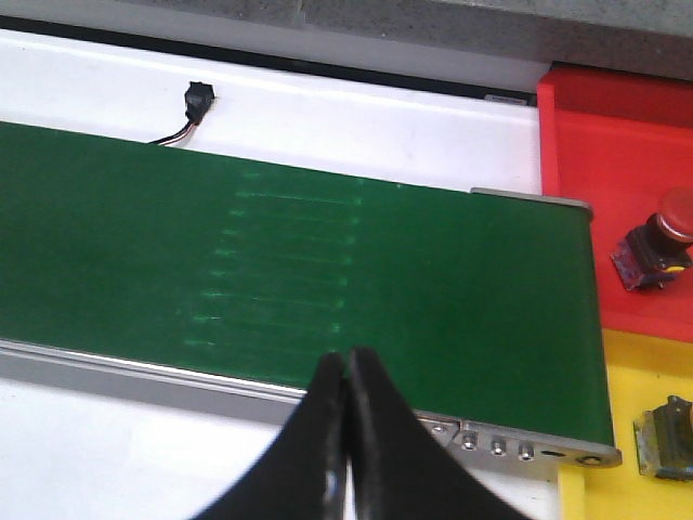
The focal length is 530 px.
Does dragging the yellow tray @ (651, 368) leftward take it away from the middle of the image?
no

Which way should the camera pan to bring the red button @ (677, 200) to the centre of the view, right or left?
right

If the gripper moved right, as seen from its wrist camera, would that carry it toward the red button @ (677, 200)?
yes

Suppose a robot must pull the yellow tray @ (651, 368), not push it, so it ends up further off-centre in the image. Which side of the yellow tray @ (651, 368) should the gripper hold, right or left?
right

